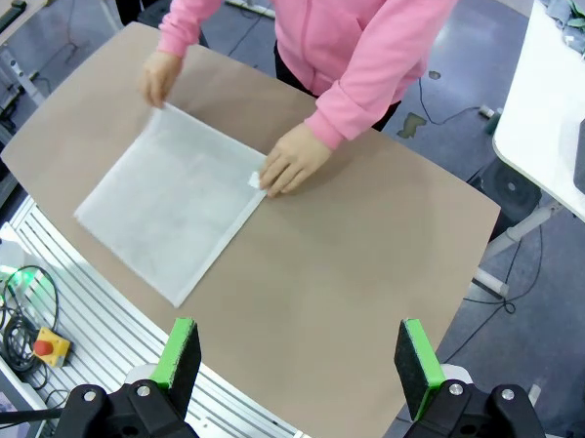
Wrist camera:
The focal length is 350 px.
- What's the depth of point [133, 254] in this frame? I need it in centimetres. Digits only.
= 66.0
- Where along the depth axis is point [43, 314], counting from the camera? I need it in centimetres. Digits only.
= 74.4
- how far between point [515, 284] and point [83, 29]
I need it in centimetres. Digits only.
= 357.2
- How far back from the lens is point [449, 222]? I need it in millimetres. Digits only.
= 676
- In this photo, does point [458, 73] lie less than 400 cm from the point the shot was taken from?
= yep
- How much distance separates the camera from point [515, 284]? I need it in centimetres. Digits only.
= 148.3
